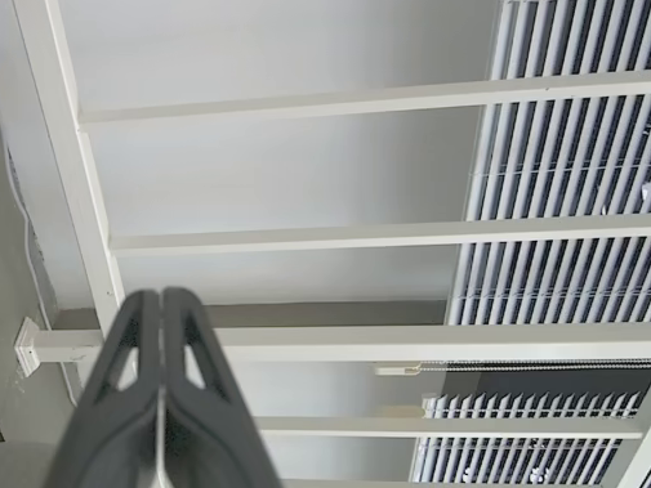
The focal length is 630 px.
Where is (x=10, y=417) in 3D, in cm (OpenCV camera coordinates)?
(-46.9, 26.7, 86.8)

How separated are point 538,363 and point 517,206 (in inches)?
12.83

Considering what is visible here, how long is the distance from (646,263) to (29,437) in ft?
3.097

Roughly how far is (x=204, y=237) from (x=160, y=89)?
0.279 meters

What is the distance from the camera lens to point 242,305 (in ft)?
3.984

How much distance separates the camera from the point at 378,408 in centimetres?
122.5

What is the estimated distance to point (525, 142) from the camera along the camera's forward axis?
0.867 metres

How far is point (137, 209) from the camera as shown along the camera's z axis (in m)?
1.083

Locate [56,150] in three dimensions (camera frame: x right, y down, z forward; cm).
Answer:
(-31.9, -11.8, 71.6)

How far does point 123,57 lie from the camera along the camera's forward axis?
36.26 inches

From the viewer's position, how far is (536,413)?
117.4 cm

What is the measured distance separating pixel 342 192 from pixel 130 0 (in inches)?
18.09

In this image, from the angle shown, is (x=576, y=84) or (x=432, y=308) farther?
(x=432, y=308)

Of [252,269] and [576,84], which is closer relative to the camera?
[576,84]

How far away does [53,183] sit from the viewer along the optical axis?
989 millimetres

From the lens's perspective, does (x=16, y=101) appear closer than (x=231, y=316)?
Yes

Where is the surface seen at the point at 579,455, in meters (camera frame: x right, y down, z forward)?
(0.412, 0.356, 1.190)

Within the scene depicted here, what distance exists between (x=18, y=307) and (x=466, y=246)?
676 mm

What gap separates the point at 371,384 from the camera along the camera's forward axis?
1.199 metres

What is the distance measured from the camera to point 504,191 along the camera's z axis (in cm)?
90.3

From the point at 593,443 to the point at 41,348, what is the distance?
3.016 feet
